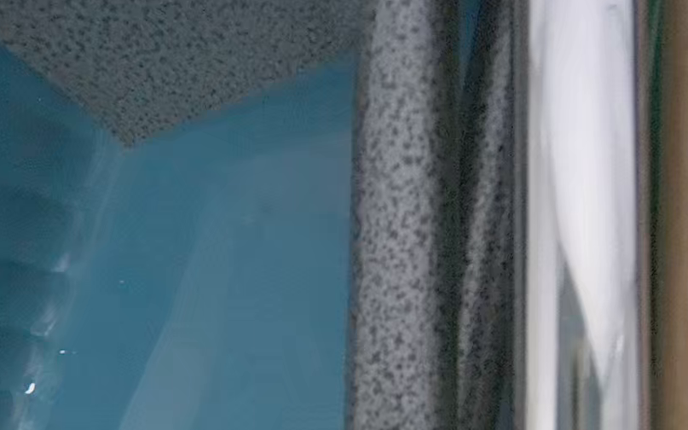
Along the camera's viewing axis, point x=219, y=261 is 0.192 metres out.
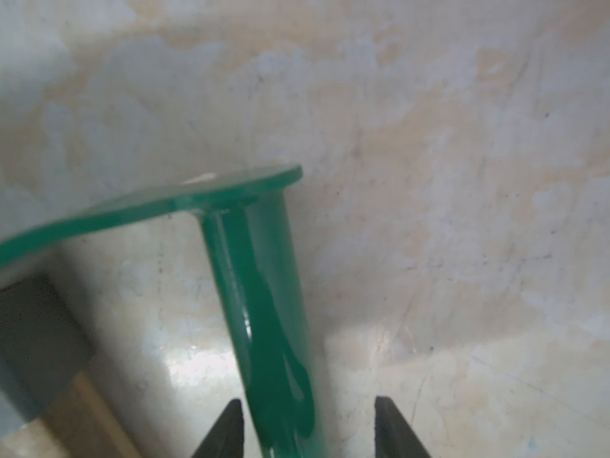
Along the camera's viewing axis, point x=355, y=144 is 0.087 metres out.
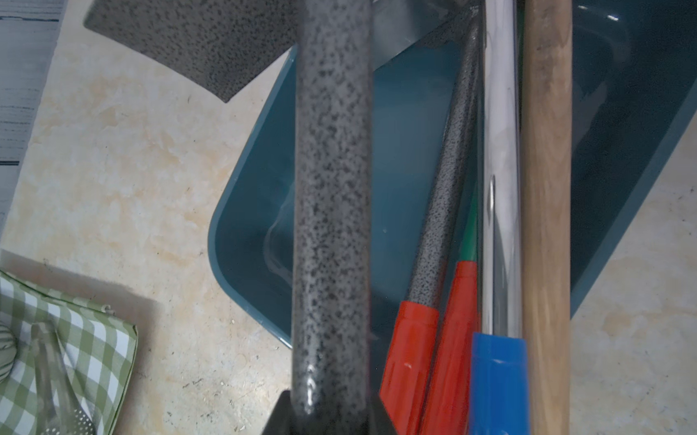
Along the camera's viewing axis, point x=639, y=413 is 0.207 metres out.
